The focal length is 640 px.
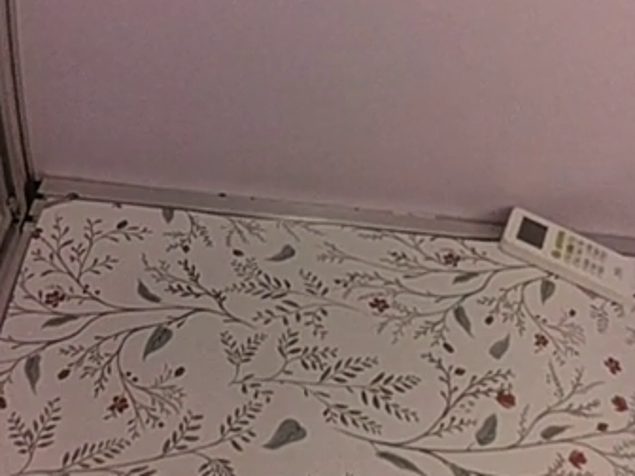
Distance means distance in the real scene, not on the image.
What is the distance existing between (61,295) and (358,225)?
266 millimetres

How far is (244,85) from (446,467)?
1.100ft

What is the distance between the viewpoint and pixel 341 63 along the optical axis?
504 millimetres

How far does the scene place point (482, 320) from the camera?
0.528m

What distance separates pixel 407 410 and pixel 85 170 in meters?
0.359

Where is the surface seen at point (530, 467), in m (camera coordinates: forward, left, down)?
(0.435, -0.152, 0.170)

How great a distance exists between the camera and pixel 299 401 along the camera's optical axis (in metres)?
0.451

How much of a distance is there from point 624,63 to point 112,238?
1.520ft

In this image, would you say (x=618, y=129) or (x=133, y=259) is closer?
(x=133, y=259)

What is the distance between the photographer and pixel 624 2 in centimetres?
45.9

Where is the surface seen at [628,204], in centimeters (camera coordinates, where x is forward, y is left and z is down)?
(62.0, -32.5, -3.4)

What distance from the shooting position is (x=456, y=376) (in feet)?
1.591

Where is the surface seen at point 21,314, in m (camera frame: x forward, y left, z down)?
(0.459, 0.227, 0.058)

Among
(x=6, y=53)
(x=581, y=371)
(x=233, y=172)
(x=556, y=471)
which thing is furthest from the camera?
(x=233, y=172)

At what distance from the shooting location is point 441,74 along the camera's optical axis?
1.682ft

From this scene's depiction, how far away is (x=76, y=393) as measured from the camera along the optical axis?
1.393 feet

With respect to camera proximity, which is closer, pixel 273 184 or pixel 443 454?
pixel 443 454

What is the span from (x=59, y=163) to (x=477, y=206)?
403 millimetres

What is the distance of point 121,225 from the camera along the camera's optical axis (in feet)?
1.762

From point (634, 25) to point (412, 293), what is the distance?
29.7 centimetres

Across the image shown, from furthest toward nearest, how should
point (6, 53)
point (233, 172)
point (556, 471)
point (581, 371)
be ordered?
point (233, 172) → point (581, 371) → point (6, 53) → point (556, 471)

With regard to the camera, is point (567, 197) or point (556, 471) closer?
point (556, 471)

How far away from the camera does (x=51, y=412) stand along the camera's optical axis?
16.15 inches
